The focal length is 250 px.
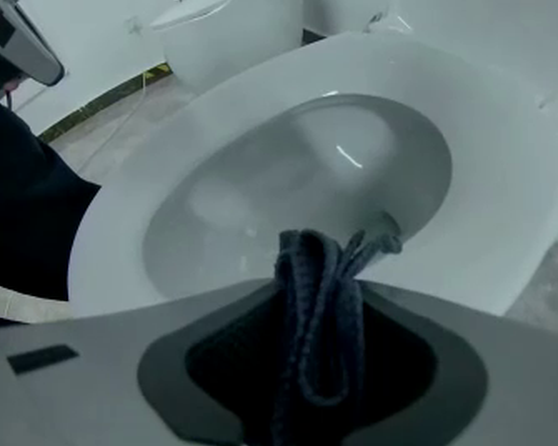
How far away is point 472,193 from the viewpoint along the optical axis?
15.9cm

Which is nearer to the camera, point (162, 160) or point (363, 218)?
point (162, 160)

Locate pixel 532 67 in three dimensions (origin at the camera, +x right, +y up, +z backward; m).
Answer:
(0.265, 0.148, -0.149)

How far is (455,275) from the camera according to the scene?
13.1cm

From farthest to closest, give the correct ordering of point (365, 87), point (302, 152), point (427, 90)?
point (302, 152) → point (365, 87) → point (427, 90)

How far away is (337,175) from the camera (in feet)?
1.274

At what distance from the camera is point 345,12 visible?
2.587 feet

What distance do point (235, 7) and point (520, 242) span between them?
100.5cm

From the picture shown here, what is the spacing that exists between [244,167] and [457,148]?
0.246 m

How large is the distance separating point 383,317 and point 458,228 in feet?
0.386

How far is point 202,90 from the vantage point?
1.010m

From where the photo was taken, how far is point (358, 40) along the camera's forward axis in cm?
25.8

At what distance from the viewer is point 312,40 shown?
1147mm

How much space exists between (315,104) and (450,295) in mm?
255

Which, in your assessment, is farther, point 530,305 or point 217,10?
point 217,10

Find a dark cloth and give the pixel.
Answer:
[318,338]

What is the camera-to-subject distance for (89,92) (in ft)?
4.523

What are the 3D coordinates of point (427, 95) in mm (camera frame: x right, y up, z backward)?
(161, 133, -219)
